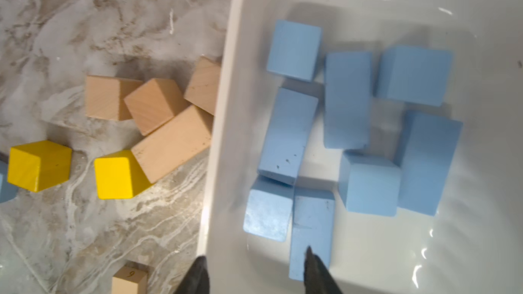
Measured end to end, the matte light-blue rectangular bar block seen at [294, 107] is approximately 6 cm.
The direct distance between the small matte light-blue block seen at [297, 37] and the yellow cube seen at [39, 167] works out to 22 cm.
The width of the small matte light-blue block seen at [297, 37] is 3 cm.
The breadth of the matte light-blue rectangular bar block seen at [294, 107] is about 3 cm.
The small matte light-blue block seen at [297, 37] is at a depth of 15 cm.
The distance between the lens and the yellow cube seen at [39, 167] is 20 cm.
